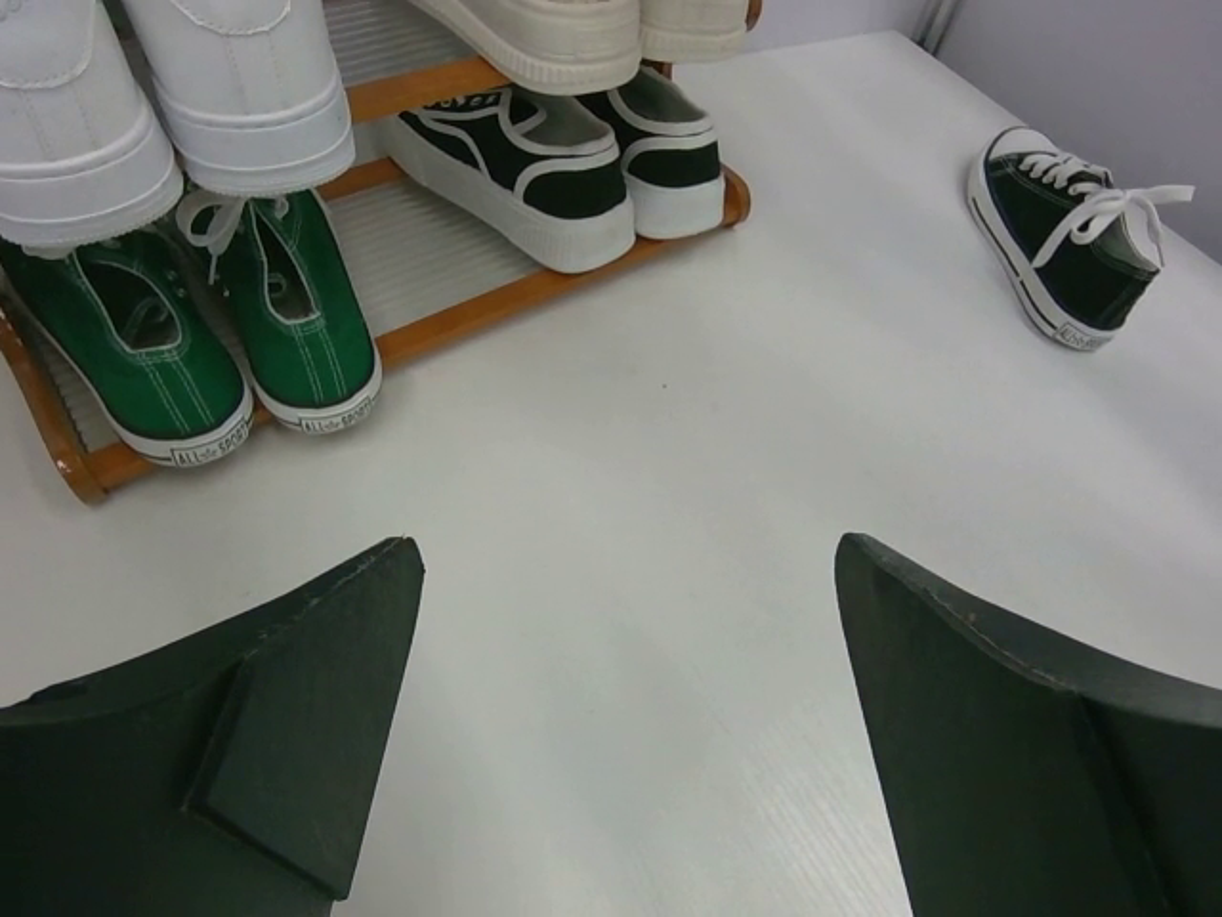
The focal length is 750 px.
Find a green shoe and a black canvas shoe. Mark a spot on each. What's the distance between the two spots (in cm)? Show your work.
Green shoe: at (111, 306), depth ~ 37.2 cm
Black canvas shoe: at (1075, 239), depth ~ 56.2 cm
Difference across the image ~ 61.0 cm
Depth difference = 56.2 - 37.2 = 19.0 cm
Straight-line distance = sqrt(difference across the image**2 + depth difference**2) = sqrt(61.0**2 + 19.0**2) = 63.9 cm
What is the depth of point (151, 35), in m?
0.273
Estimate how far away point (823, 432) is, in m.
0.494
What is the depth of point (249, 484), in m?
0.418
